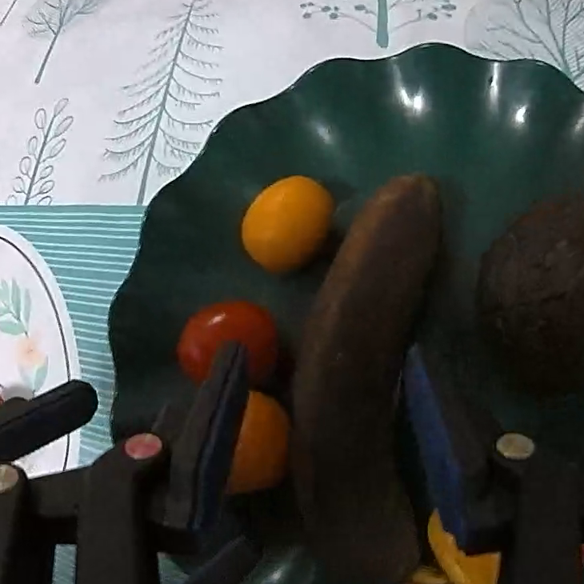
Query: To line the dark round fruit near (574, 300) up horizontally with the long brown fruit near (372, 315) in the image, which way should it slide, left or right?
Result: left
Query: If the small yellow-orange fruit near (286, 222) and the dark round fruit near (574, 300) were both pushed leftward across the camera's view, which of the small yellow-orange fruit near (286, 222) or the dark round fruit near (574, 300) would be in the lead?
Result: the small yellow-orange fruit
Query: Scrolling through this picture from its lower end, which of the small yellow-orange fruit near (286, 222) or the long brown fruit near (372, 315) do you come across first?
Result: the long brown fruit
